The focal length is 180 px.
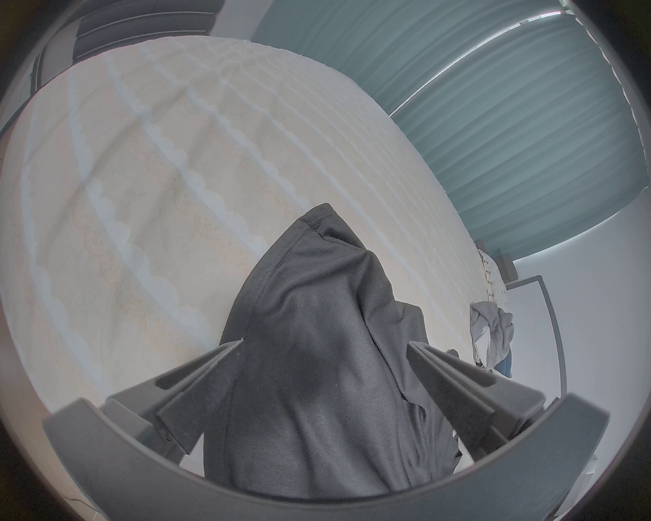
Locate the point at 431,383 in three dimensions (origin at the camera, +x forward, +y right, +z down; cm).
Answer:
(6.2, 4.8, 5.6)

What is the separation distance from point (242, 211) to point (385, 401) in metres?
0.23

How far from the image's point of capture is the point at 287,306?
0.450 ft

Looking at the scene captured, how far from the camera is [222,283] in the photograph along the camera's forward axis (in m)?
0.12

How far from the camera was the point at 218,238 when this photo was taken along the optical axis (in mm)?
123

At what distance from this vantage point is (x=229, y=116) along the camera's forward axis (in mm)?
162

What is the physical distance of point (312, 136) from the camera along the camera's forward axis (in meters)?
0.24

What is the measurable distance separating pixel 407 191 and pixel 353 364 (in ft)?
1.40

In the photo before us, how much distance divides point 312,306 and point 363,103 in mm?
861

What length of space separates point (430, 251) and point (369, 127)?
0.41 metres

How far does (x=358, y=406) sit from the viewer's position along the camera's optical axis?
0.14 m

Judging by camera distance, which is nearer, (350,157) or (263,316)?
(263,316)

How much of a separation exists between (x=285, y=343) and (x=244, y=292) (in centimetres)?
5.0

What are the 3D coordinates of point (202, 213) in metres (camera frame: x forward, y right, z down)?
(0.120, -0.097, -0.037)

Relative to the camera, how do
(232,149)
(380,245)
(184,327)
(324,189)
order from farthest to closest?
(380,245) > (324,189) > (232,149) > (184,327)

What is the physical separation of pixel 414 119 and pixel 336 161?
1.32m

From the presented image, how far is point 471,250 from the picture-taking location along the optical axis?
0.85 metres

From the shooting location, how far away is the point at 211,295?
108 mm

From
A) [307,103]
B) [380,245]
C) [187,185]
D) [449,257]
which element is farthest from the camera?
[449,257]

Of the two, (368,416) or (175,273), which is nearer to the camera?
(175,273)

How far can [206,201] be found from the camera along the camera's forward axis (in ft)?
0.41

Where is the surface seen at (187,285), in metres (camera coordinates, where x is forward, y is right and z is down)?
(0.101, -0.094, 0.017)

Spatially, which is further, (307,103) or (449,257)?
(449,257)
